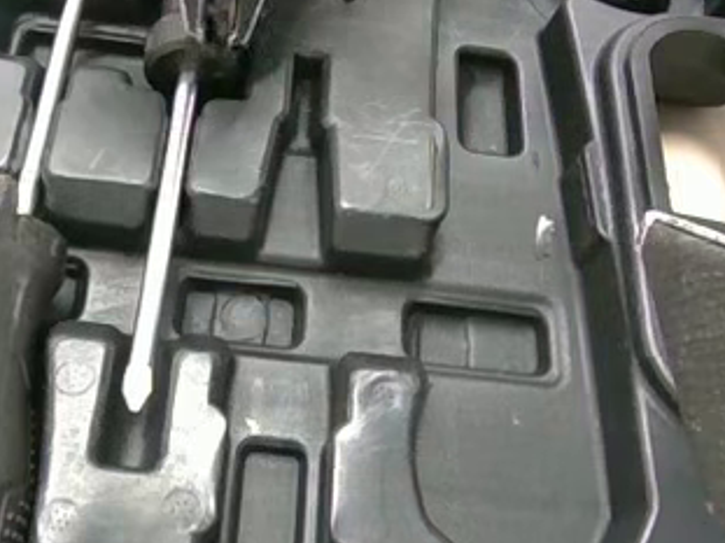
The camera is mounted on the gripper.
Operator: What distance separates the spot at 572,383 from the camera?
Robot: 6.7 in.
Operator: I'd like to know which is nearer the camera: the spot at 5,206 or the spot at 311,3.
Robot: The spot at 5,206.
Operator: Out of the spot at 490,127 and the spot at 383,255, which is closer in?
Robot: The spot at 383,255.
Operator: I need the actual distance from the spot at 572,383 to the spot at 5,206, not the on-screen one.
Robot: 4.4 in.
Operator: From where this photo was taken, how far away is the spot at 374,376?
Robot: 6.3 in.
Operator: From the camera, how far is the spot at 639,474?
Robot: 6.2 in.
Operator: Let me check the distance from the spot at 374,376 to the spot at 490,127.
Robot: 3.0 in.
